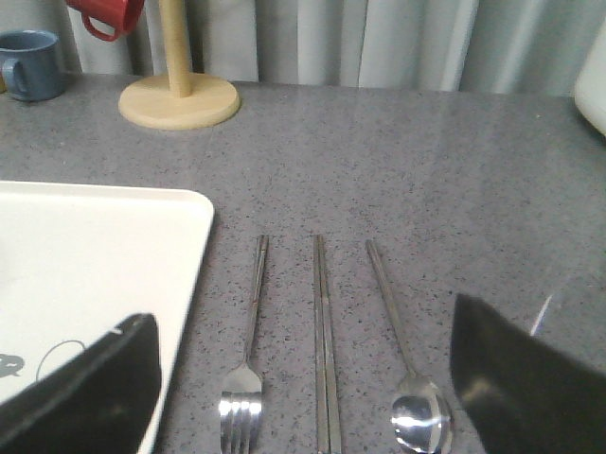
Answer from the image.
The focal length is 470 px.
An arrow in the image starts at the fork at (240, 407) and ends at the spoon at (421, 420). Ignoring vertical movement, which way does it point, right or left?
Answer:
Right.
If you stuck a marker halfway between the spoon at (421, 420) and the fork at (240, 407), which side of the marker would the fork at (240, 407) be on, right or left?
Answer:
Left.
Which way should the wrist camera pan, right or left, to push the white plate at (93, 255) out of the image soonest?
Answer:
Right.
